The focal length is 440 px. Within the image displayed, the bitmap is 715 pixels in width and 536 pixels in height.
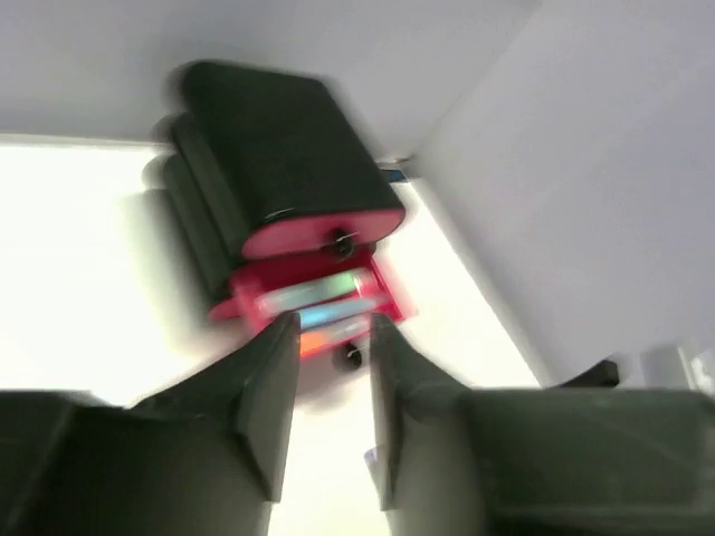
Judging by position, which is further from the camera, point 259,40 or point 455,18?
point 455,18

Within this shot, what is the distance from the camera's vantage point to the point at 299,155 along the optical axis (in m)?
0.390

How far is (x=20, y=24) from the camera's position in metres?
0.415

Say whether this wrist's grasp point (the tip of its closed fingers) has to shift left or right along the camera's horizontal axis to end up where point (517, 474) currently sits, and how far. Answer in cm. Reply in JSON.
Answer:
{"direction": "right", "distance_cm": 2.2}

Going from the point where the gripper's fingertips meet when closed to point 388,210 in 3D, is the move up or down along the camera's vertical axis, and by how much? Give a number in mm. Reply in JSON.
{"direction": "up", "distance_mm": 78}

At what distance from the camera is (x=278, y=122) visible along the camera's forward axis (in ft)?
1.325

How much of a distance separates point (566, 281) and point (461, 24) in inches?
16.98

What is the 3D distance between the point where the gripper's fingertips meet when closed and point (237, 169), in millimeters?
261

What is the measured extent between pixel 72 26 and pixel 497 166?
2.106 ft

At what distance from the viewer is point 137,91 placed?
20.55 inches

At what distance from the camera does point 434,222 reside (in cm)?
75.5

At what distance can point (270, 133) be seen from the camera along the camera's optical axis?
15.35 inches

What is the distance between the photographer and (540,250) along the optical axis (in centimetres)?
73.2

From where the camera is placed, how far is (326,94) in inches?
18.64

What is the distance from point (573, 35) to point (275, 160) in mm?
549

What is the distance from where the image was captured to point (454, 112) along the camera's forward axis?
0.828 m

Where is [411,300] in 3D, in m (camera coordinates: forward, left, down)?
(0.623, -0.089, 0.040)

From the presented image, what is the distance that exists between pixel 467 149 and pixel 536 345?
377mm

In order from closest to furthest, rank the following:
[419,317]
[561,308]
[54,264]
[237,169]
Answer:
[237,169] < [54,264] < [419,317] < [561,308]

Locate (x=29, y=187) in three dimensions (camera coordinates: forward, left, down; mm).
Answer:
(451, 332, -89)

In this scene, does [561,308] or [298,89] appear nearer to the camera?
[298,89]

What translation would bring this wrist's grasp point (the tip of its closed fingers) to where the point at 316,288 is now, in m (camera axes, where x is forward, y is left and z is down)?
(0.297, 0.028, 0.000)

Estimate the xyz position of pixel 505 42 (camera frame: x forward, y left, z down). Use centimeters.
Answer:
(72.2, -26.0, -38.1)

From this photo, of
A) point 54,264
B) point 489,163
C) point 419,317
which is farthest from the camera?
point 489,163

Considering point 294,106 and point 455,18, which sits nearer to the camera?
point 294,106

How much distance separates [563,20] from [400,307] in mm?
521

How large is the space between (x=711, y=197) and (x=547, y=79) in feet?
0.946
